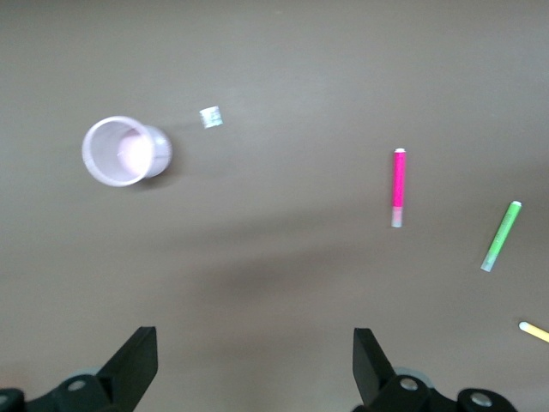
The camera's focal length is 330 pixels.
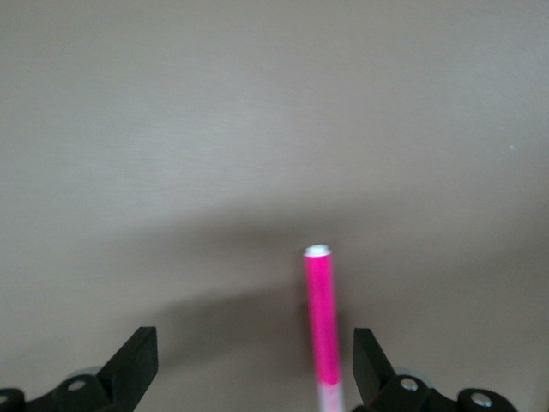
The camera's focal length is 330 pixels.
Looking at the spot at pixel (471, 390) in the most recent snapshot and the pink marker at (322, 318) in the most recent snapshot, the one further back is the pink marker at (322, 318) in the most recent snapshot.
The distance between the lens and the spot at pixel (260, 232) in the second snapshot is 21.8 centimeters.
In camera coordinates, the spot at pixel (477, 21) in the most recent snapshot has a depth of 22.6 centimeters.
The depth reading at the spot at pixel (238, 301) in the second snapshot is 22.0 centimeters.
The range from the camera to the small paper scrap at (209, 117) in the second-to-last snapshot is 52.1 centimeters.
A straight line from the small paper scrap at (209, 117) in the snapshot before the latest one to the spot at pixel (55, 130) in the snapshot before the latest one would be 24.2 centimeters long.
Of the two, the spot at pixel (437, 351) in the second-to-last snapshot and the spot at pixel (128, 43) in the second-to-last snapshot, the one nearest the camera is the spot at pixel (128, 43) in the second-to-last snapshot.
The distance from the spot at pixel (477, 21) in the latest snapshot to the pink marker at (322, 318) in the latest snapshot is 22.8 centimeters.
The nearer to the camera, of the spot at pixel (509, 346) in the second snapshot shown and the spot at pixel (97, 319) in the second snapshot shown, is the spot at pixel (97, 319) in the second snapshot shown.
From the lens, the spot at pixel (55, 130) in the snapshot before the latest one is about 51.4 centimeters away.
